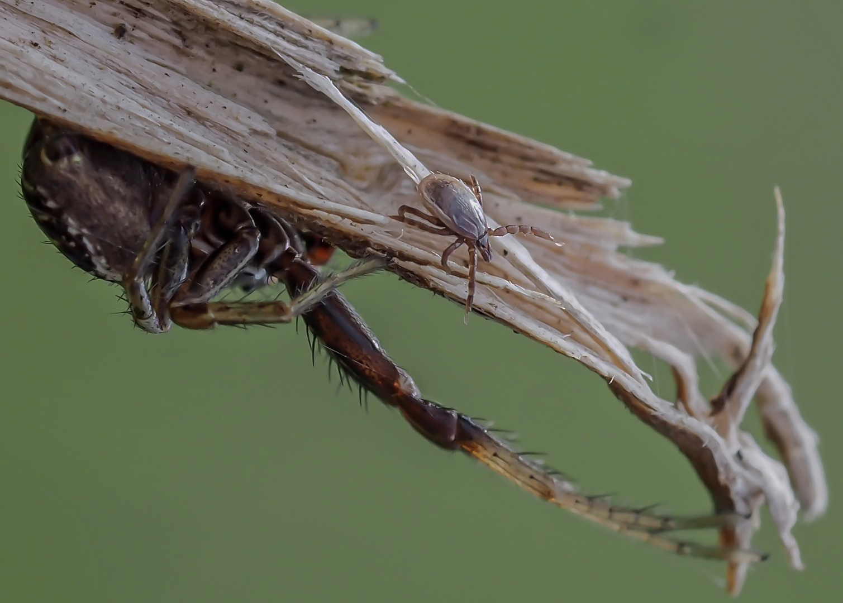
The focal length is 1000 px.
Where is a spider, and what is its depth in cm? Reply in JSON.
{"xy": [259, 251], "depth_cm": 1.7}
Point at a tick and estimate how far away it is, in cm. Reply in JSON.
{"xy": [460, 220], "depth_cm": 1.6}
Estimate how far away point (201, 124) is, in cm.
1.6
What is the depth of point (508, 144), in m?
0.02
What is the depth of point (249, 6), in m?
0.02
